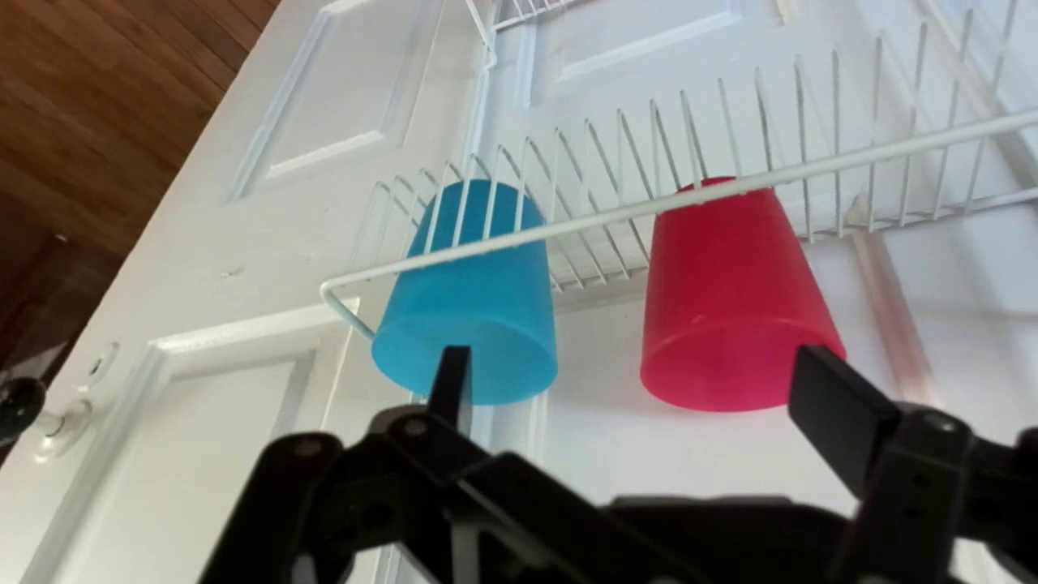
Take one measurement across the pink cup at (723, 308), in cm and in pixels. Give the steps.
True span ≈ 6.9 cm
Opposite edges: (643, 327), (818, 286)
Span in the image = sqrt((818 - 643)^2 + (327 - 286)^2) = 180 px
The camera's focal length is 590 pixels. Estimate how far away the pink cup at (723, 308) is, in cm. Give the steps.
Depth = focal length * true span / span in the image = 590 * 6.9 / 180 = 22.6 cm
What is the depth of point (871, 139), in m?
0.334
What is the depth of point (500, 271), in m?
0.245
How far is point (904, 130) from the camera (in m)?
0.331
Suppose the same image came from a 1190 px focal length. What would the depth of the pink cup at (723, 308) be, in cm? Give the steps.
Depth = focal length * true span / span in the image = 1190 * 6.9 / 180 = 45.6 cm
